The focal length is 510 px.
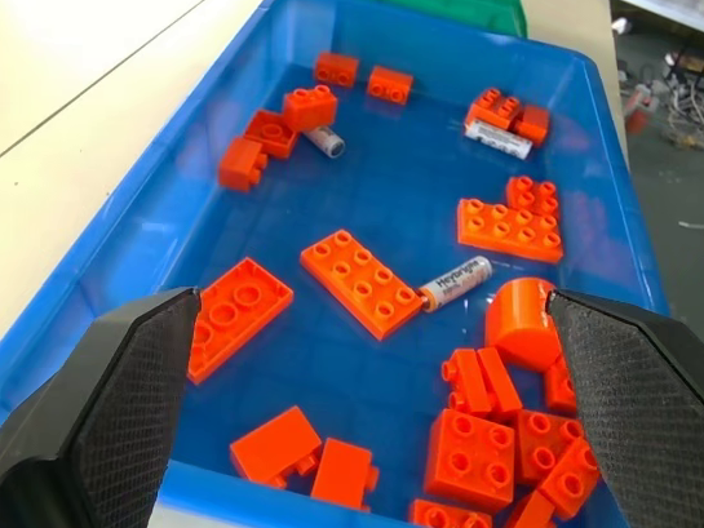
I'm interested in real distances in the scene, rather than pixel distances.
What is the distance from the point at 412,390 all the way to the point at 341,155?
0.537 ft

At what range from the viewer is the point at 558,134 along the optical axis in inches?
14.19

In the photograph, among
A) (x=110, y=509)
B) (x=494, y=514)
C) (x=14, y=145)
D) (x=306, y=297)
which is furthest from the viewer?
(x=14, y=145)

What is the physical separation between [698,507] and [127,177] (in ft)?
0.699

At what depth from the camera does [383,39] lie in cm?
37.1

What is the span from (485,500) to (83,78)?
355 millimetres

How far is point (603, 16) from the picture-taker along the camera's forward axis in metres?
0.597

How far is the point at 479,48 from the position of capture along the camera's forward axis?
1.209ft

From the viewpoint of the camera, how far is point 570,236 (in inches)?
11.65

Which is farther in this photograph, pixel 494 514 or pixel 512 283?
pixel 512 283

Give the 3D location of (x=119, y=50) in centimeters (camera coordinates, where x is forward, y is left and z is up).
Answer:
(37.0, 17.4, 16.0)

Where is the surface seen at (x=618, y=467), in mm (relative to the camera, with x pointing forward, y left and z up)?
(81, -42, -32)

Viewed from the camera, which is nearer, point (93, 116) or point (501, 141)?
point (93, 116)

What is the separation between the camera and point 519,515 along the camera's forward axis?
7.35 inches

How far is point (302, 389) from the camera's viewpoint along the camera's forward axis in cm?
22.0

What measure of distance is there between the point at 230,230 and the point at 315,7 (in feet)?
0.636

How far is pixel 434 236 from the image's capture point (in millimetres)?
296

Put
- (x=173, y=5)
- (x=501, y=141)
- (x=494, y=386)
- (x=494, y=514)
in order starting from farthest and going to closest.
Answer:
(x=173, y=5)
(x=501, y=141)
(x=494, y=386)
(x=494, y=514)

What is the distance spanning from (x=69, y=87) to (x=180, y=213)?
0.547ft

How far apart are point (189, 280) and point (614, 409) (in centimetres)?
20.3

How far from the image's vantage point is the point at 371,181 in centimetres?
31.8

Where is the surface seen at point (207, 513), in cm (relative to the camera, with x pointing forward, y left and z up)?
(14.0, 4.1, -7.0)
